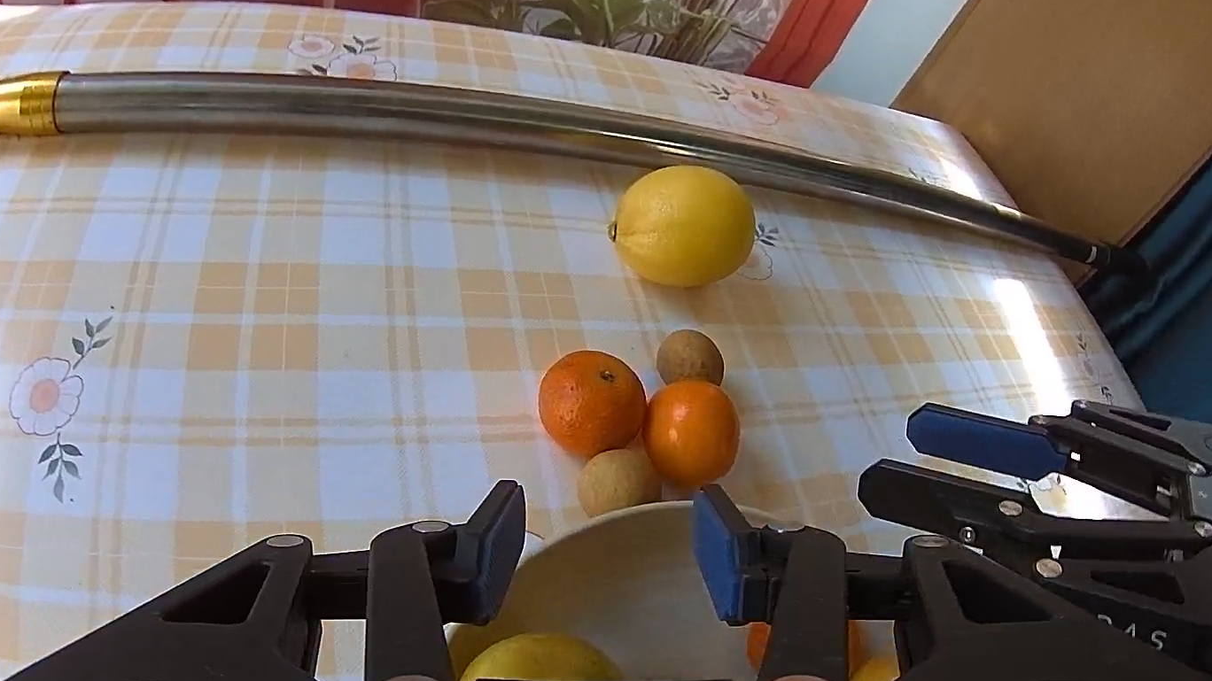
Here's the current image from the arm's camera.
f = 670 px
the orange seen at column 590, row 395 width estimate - 1.4 inches.
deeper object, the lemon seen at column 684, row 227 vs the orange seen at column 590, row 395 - The lemon.
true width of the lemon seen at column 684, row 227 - 2.4 inches.
